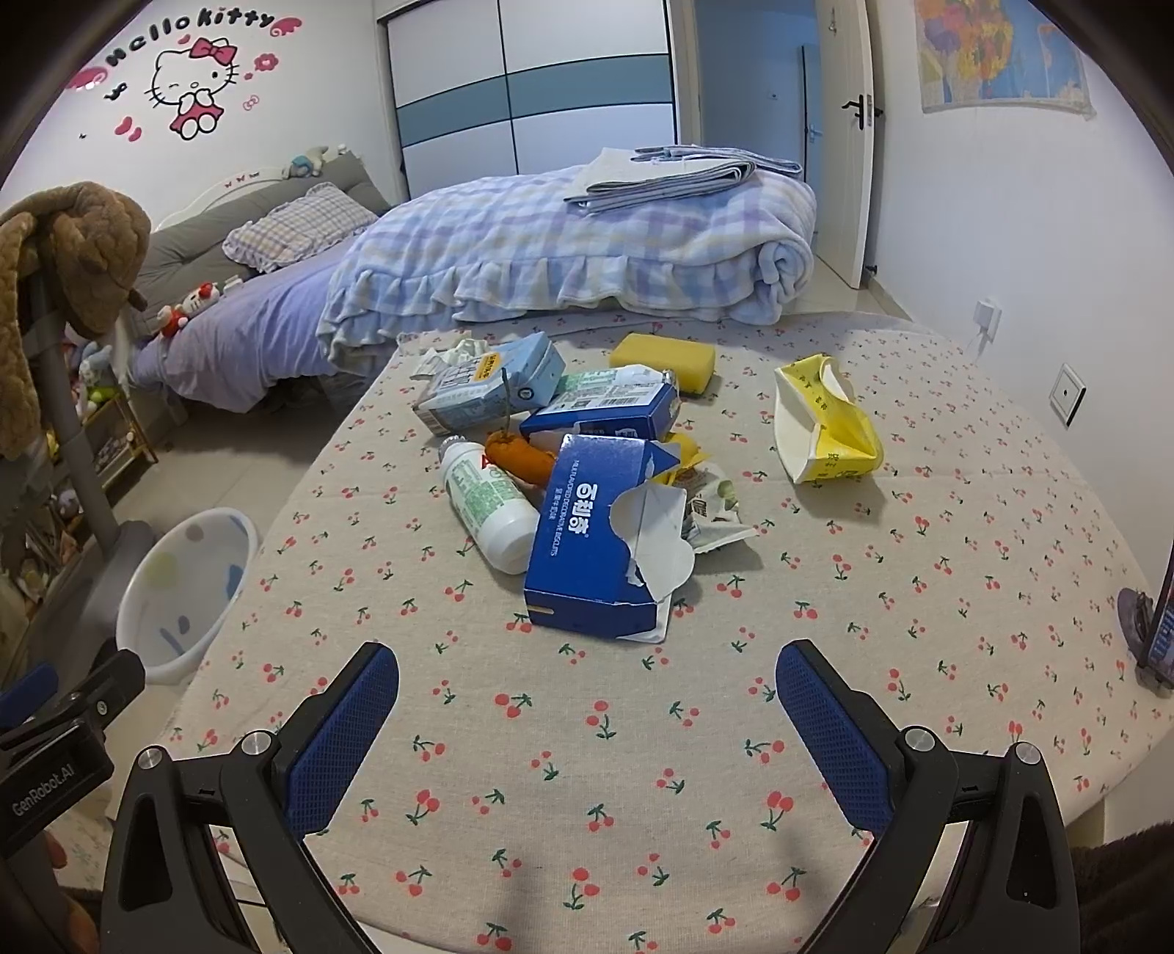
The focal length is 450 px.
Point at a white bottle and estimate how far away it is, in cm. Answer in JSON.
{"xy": [491, 505], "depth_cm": 24.8}
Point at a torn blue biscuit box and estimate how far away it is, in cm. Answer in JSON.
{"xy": [609, 558], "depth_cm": 21.7}
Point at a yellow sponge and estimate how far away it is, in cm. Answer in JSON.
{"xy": [690, 359], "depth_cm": 37.0}
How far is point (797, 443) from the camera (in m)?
0.32
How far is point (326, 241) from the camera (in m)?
1.32
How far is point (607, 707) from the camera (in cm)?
19.4
